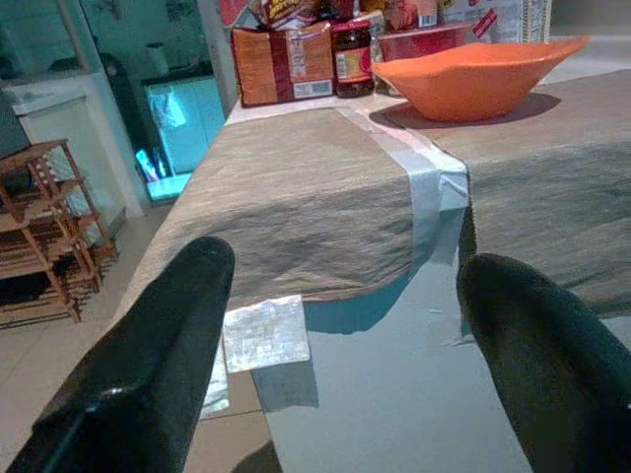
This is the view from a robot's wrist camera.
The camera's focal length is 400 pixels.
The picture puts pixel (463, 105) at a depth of 14.9 inches.
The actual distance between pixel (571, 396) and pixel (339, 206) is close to 9.5 inches.
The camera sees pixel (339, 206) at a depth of 11.7 inches.
